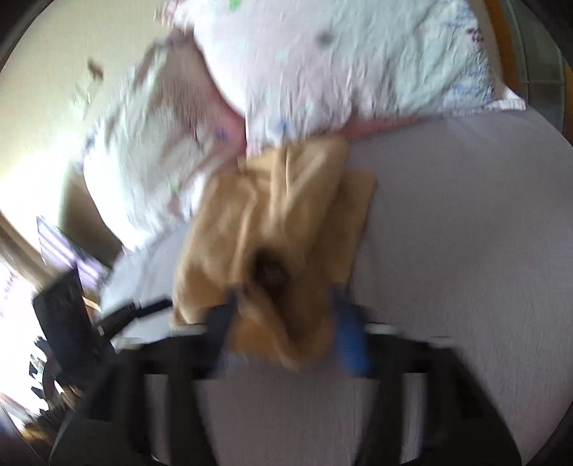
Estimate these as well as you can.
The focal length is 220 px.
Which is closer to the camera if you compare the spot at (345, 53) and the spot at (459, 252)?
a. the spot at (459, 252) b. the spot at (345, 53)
a
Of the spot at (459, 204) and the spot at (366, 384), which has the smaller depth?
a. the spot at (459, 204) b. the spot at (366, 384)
b
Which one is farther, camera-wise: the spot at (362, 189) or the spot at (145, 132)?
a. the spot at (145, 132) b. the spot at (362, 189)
a
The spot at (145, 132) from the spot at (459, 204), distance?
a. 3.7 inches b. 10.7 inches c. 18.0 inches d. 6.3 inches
c
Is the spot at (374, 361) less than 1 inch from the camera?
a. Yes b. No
b
